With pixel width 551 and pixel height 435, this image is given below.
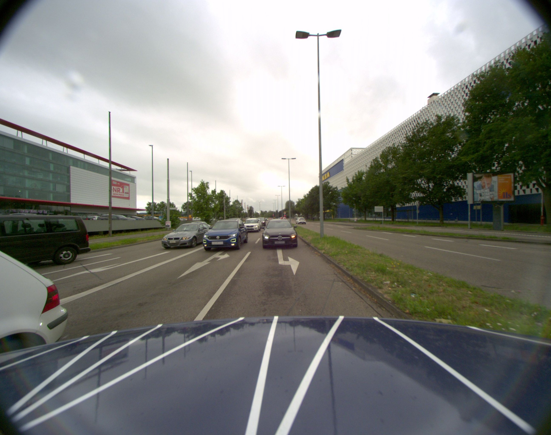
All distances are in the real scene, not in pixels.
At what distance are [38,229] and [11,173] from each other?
80966 mm

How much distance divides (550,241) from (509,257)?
8.43 meters

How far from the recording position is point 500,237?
13616mm

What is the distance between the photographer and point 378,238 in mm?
14148

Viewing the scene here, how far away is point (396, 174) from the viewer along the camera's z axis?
34.8m

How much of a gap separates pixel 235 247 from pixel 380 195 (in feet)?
133

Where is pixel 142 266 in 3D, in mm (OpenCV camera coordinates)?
(-5139, 1788, 7420)

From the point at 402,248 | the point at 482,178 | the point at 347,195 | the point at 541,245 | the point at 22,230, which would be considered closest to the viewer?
the point at 22,230

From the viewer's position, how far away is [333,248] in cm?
864

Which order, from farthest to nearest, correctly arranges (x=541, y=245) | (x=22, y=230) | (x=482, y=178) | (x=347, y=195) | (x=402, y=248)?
(x=347, y=195) > (x=482, y=178) > (x=541, y=245) > (x=402, y=248) > (x=22, y=230)

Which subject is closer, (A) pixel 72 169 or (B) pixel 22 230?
(B) pixel 22 230

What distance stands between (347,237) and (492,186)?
14937 millimetres

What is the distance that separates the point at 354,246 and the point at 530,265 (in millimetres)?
5291

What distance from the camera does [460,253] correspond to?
824 centimetres

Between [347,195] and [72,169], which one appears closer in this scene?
[347,195]

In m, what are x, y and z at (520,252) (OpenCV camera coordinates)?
(10.43, 1.41, 8.26)

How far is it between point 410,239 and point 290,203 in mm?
23132

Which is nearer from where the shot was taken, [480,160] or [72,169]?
[480,160]

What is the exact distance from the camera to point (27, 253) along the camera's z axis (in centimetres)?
658

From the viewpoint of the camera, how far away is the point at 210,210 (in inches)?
1748

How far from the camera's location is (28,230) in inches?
272

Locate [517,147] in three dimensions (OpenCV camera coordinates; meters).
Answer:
(22.66, -6.78, 18.23)

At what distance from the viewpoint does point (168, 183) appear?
85.6 feet
